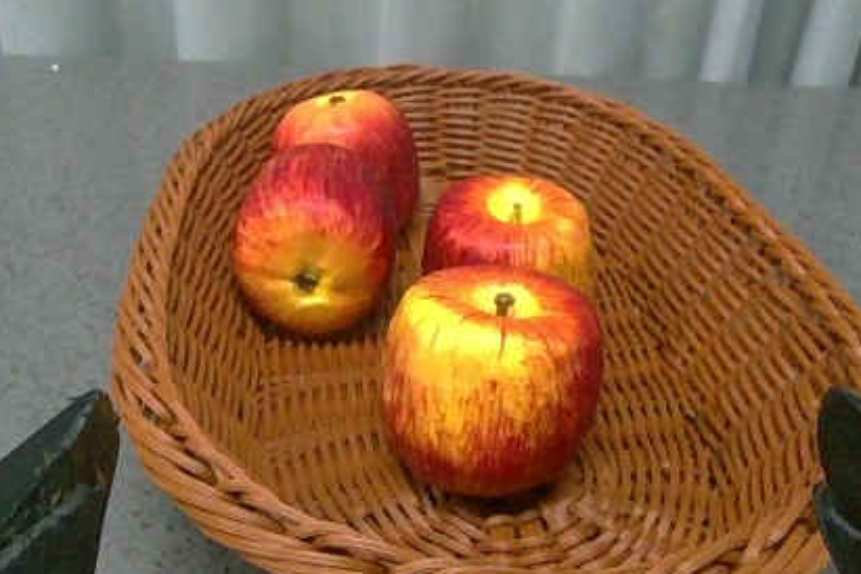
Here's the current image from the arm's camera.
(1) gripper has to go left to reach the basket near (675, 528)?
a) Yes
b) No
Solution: b
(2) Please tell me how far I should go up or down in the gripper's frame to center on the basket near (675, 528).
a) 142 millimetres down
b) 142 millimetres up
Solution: a
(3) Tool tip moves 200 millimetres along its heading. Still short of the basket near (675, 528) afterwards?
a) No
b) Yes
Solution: a
